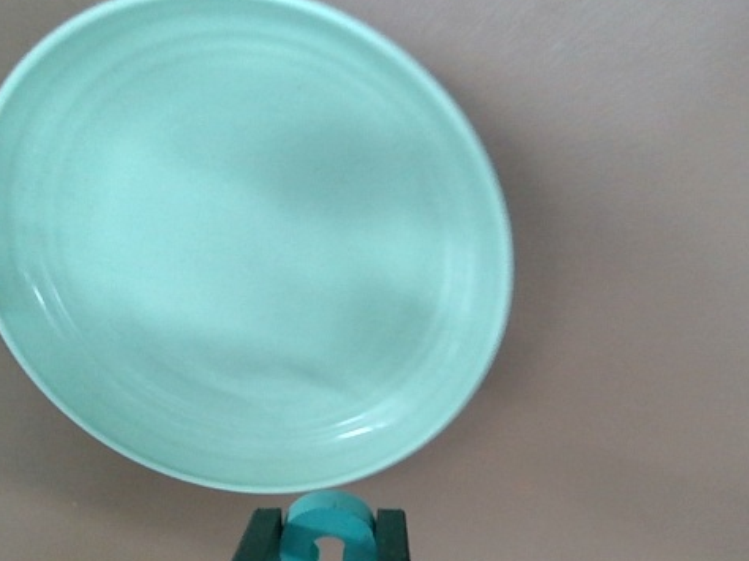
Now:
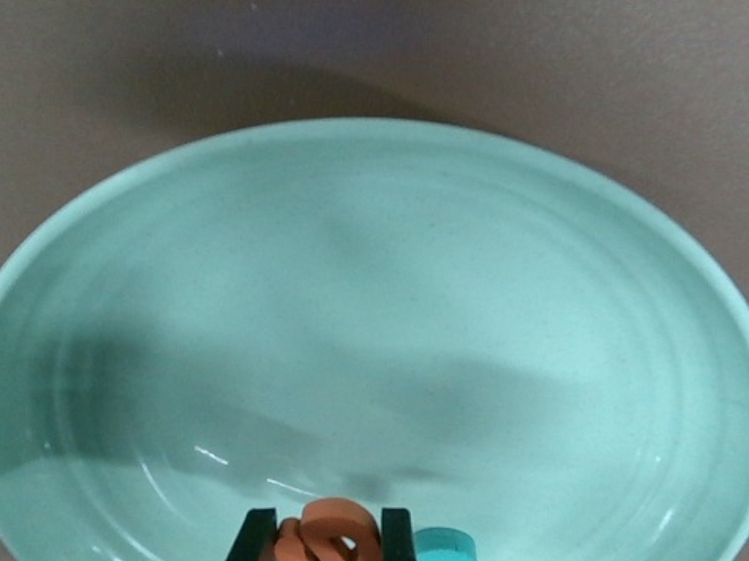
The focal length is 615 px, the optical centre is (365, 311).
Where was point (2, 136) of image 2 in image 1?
[31, 0]
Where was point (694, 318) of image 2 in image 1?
[453, 157]
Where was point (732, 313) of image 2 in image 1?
[468, 146]
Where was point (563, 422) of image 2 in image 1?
[386, 251]
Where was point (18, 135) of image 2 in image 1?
[42, 0]
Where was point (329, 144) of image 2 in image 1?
[229, 13]
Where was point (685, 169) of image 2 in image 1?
[457, 69]
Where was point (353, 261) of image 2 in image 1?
[245, 107]
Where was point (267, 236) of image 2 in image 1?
[191, 81]
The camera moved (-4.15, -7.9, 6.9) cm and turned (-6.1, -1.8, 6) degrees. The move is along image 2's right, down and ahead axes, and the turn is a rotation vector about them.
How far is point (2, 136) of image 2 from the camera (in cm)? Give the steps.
In image 1: (31, 0)
Lens distortion: small
With the camera's turn undone = (31, 0) rotated by (6.1, 1.8, -6) degrees = (2, -42)
Disparity in y = -42 − 136 = -178 px
Pixels from centre = -42 − 311 = -353 px
Depth = (focal length × move down − pixels from centre × move ahead) ÷ disparity = (615 × (-7.9) − (-353) × 6.9) ÷ (-178) = (-4858.5 − (-2435.7)) ÷ (-178) = -2422.8 ÷ (-178) = 13.6 cm
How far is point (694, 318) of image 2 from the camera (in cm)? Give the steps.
In image 1: (453, 157)
Lens distortion: small
With the camera's turn undone = (453, 157) rotated by (6.1, 1.8, -6) degrees = (455, 75)
Disparity in y = 75 − 318 = -243 px
Pixels from centre = 75 − 311 = -236 px
Depth = (focal length × move down − pixels from centre × move ahead) ÷ disparity = (615 × (-7.9) − (-236) × 6.9) ÷ (-243) = (-4858.5 − (-1628.4)) ÷ (-243) = -3230.1 ÷ (-243) = 13.3 cm
